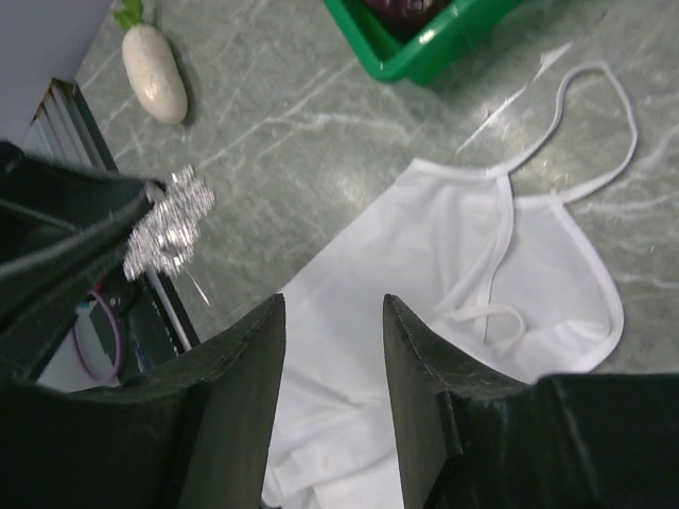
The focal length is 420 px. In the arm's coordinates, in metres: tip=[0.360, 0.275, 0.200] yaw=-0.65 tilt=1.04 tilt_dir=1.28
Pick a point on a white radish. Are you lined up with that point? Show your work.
White radish: at (150, 63)
Where the gripper would land if lowered straight down: (467, 290)
Gap right in the picture ≈ -0.323 m
Gap up in the picture ≈ 0.240 m
Picture right, in the arm's axes = (cos(yaw), sin(yaw)) = (cos(-0.65), sin(-0.65)) = (0.796, -0.605)
Picture up, in the arm's axes = (-sin(yaw), cos(yaw)) = (0.605, 0.796)
Move = gap right · picture right + gap up · picture up = -0.323 · (0.796, -0.605) + 0.240 · (0.605, 0.796) = (-0.112, 0.386) m
New position = tip + move = (0.360, 0.275) + (-0.112, 0.386) = (0.248, 0.661) m
Distance to move = √((-0.112)² + 0.386²) = 0.402 m
Lined up (within 0.02 m)? 0.402 ≥ 0.02, so no
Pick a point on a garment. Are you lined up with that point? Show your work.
Garment: at (499, 269)
Where the gripper would land if lowered straight down: (467, 290)
Gap right in the picture ≈ 0.021 m
Gap up in the picture ≈ 0.014 m
Picture right, in the arm's axes = (cos(yaw), sin(yaw)) = (cos(-0.65), sin(-0.65)) = (0.796, -0.605)
Picture up, in the arm's axes = (-sin(yaw), cos(yaw)) = (0.605, 0.796)
Move = gap right · picture right + gap up · picture up = 0.021 · (0.796, -0.605) + 0.014 · (0.605, 0.796) = (0.025, -0.002) m
New position = tip + move = (0.360, 0.275) + (0.025, -0.002) = (0.385, 0.273) m
Distance to move = √(0.025² + (-0.002)²) = 0.025 m
Lined up (within 0.02 m)? 0.025 ≥ 0.02, so no
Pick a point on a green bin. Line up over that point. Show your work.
Green bin: at (453, 29)
Where the gripper would land if lowered straight down: (467, 290)
Gap right in the picture ≈ 0.009 m, ignoring height (the point only appears left of the landing spot because of the viewpoint)
Gap up in the picture ≈ 0.164 m
Picture right, in the arm's axes = (cos(yaw), sin(yaw)) = (cos(-0.65), sin(-0.65)) = (0.796, -0.605)
Picture up, in the arm's axes = (-sin(yaw), cos(yaw)) = (0.605, 0.796)
Move = gap right · picture right + gap up · picture up = 0.009 · (0.796, -0.605) + 0.164 · (0.605, 0.796) = (0.106, 0.125) m
New position = tip + move = (0.360, 0.275) + (0.106, 0.125) = (0.466, 0.400) m
Distance to move = √(0.106² + 0.125²) = 0.164 m
Lined up before moving (within 0.02 m)? 0.164 ≥ 0.02, so no
